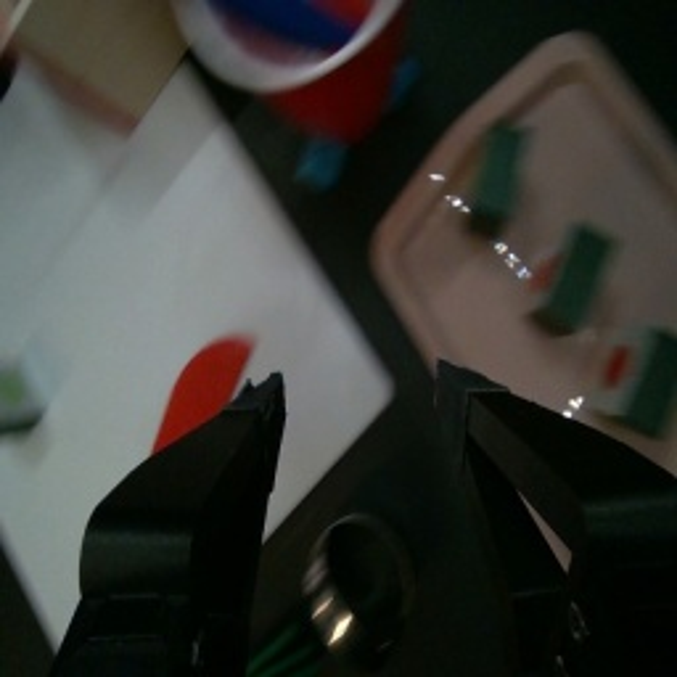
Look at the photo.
checking depth order, the spot at pixel (x=17, y=310) or the metal cutter @ (x=360, y=583) nearer the camera? Reply in plain English.
The nearer one is the metal cutter @ (x=360, y=583).

checking depth order, the spot at pixel (x=403, y=202) or the spot at pixel (x=109, y=165) nearer the camera? Reply in plain English.
The nearer one is the spot at pixel (x=403, y=202).

checking depth order, the spot at pixel (x=435, y=350) or the spot at pixel (x=56, y=286) nearer the camera? Reply in plain English.
The nearer one is the spot at pixel (x=435, y=350).

checking depth order, the pink tray @ (x=450, y=265) or the spot at pixel (x=485, y=427) nearer the camera? Reply in plain English.
The nearer one is the spot at pixel (x=485, y=427).

Estimate the camera's range to the spot at pixel (x=572, y=144). Reply in plain English.
I'd estimate 9.2 inches.

